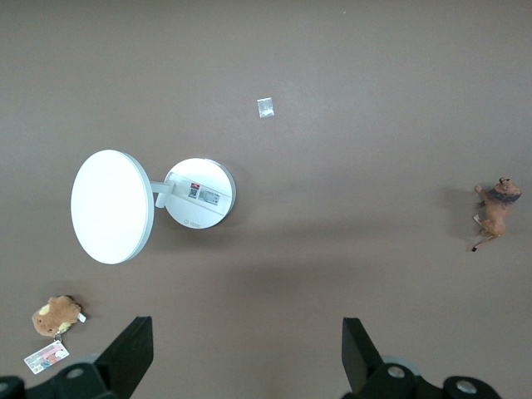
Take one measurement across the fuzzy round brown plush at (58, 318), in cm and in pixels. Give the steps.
True size ≈ 6.2 cm
Edges: (47, 301), (66, 330)
Apparent size = √((66 − 47)² + (330 − 301)²) = 35 px
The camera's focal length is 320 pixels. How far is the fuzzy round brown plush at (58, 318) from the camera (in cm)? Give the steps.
Distance from the camera = focal length × true size ÷ apparent size = 320 × 6.2 ÷ 35 = 56.7 cm
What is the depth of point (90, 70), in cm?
54.9
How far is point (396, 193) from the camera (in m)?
0.544
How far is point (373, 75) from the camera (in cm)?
52.1
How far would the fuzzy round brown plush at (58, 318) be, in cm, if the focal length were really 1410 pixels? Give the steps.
Distance from the camera = focal length × true size ÷ apparent size = 1410 × 6.2 ÷ 35 = 249.8 cm
